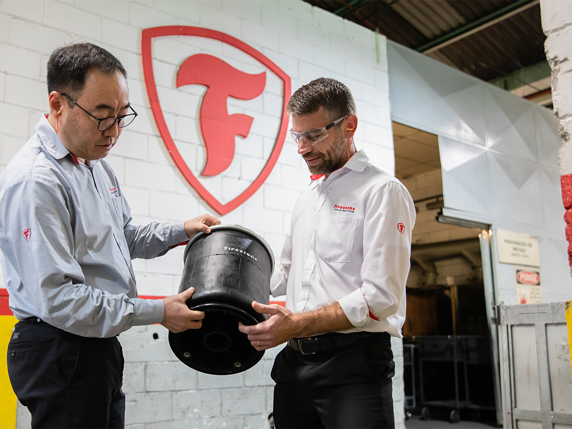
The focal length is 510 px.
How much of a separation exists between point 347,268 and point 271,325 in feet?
1.26

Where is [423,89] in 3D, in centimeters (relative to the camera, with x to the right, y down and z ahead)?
(140, -127, 521)

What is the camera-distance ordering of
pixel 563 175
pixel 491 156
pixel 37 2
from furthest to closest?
pixel 491 156 > pixel 37 2 > pixel 563 175

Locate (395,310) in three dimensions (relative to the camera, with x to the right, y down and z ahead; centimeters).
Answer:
(36, 31, 166)

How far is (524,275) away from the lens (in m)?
6.01

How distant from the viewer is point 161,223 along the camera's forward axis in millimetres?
2032

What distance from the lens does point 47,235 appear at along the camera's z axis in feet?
4.46

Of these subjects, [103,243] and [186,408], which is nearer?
[103,243]

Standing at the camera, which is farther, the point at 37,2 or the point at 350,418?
the point at 37,2

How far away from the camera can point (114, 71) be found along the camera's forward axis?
1.58 meters

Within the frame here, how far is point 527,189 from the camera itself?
6375 mm

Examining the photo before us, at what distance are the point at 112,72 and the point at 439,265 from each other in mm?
7863

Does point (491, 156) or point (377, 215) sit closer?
point (377, 215)

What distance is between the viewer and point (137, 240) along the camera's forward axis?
77.7 inches

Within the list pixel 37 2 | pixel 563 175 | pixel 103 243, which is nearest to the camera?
pixel 103 243

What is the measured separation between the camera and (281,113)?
158 inches

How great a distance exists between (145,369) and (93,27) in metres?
2.19

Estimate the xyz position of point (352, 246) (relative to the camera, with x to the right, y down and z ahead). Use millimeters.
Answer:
(229, 110, 1752)

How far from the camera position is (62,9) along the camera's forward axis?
3125 millimetres

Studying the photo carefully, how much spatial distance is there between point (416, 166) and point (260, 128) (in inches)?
189

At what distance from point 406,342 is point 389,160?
4.15 m

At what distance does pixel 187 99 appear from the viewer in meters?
3.56

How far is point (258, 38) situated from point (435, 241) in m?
5.81
